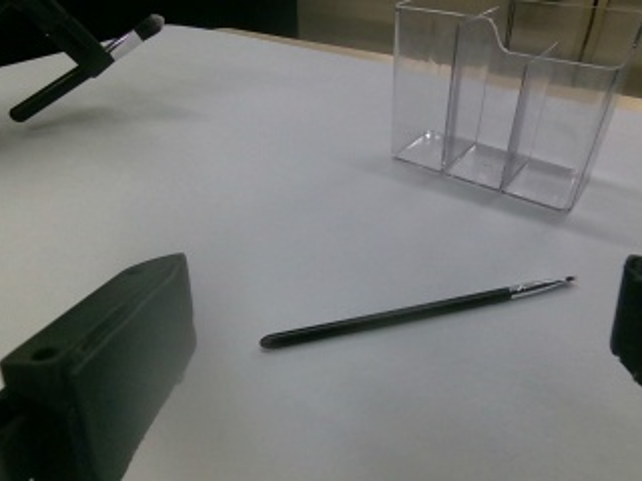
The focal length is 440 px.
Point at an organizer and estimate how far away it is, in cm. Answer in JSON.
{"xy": [508, 75], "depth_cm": 23.4}
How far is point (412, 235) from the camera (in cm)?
24.6
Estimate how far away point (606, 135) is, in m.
0.340
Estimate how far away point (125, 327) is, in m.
0.065
